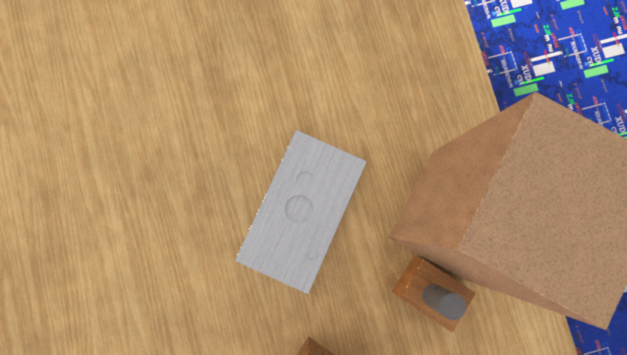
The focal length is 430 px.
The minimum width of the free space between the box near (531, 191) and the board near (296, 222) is 2.2 in.
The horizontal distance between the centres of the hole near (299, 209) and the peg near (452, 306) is 6.3 in.
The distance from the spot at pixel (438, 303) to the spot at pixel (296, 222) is 6.8 in.
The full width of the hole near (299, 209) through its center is 1.2 in.
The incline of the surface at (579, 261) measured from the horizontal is 0°.
